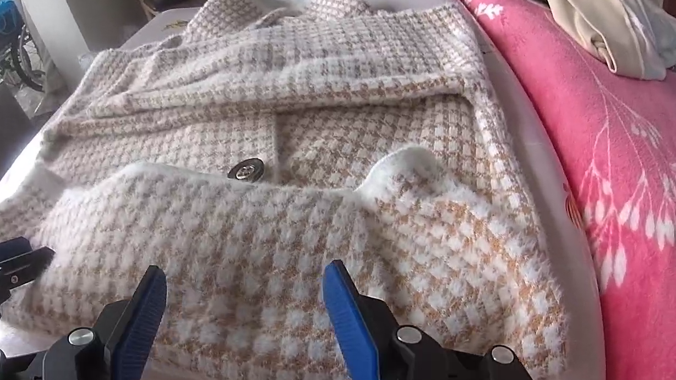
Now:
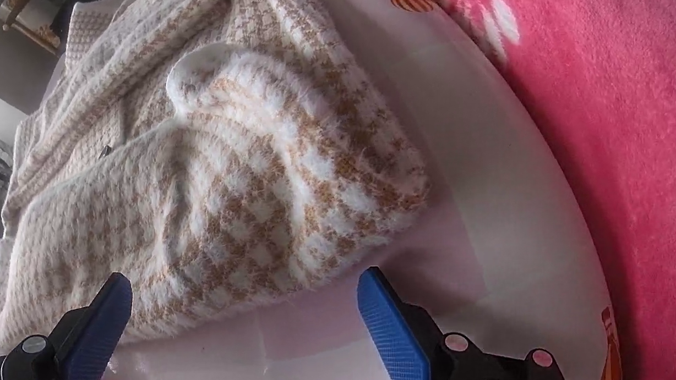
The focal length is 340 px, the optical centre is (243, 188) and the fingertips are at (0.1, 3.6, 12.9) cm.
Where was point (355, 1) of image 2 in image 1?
[545, 193]
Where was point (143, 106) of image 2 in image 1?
[305, 141]
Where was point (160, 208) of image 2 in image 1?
[360, 281]
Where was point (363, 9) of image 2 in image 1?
[549, 204]
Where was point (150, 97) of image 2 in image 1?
[317, 137]
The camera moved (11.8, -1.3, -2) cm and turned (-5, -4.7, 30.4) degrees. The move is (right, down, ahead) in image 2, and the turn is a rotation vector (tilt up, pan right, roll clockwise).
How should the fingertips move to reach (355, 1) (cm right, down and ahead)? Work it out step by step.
In image 1: (545, 193)
Lens distortion: too large to triangulate
Estimated depth ≈ 15.9 cm
Right of the camera ≈ 6.2 cm
Down from the camera ≈ -10.3 cm
From the fingertips = (right, down, depth) − fingertips = (6.2, -10.3, 15.9) − (0.1, 3.6, 12.9) = (6.1, -13.9, 3.0) cm
If I closed now, would that point be between the fingertips? no
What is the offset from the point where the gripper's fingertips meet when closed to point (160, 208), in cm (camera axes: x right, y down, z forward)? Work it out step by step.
In image 1: (360, 281)
Lens distortion: small
With the camera's turn undone = (360, 281) rotated by (5, 4.7, -30.4) degrees = (414, 173)
Parallax in x = 414 − 160 = 254 px
Pixels from centre = 414 − 243 = 171 px
Depth = (focal length × move right − pixels from centre × move ahead) ÷ parallax = (340 × 11.8 − 171 × (-2)) ÷ 254 = (4012 − (-342)) ÷ 254 = 4354 ÷ 254 = 17.1 cm
Right of the camera = (x − centre x) × depth ÷ focal length = (160 − 243) × 17.1 ÷ 340 = -4.2 cm
Down from the camera = (y − centre y) × depth ÷ focal length = (208 − 188) × 17.1 ÷ 340 = 1.0 cm
From the fingertips = (right, down, depth) − fingertips = (-4.2, 1.0, 17.1) − (0.1, 3.6, 12.9) = (-4.3, -2.6, 4.2) cm
If I closed now, would that point be between the fingertips? no
